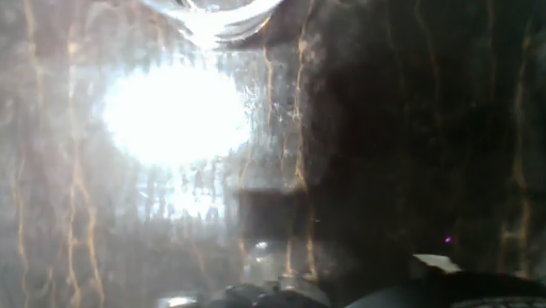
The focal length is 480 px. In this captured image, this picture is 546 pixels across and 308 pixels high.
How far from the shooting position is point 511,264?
1.116ft

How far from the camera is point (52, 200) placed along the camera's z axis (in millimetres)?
316

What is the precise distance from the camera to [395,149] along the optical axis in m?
0.326

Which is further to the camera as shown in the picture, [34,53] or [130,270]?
[130,270]

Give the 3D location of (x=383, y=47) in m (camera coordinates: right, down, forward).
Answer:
(0.072, -0.069, 0.318)

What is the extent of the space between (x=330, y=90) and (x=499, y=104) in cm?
11.4

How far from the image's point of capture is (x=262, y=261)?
330 millimetres

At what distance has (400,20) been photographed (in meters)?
0.316

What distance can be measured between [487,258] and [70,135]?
11.59 inches

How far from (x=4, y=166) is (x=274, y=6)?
22.6 cm

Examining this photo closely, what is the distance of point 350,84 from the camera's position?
1.047 ft

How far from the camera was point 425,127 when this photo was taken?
12.81 inches

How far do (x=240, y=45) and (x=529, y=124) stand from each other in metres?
0.200

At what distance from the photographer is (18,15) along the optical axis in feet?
0.989

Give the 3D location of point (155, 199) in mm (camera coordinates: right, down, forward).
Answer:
(-78, 31, 320)

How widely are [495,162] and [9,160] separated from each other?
1.060 ft

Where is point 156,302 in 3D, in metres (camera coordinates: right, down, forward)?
(-0.080, 0.102, 0.329)

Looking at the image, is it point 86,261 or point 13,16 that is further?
point 86,261

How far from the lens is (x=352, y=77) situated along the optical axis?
1.046 feet

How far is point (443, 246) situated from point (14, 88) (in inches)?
11.95
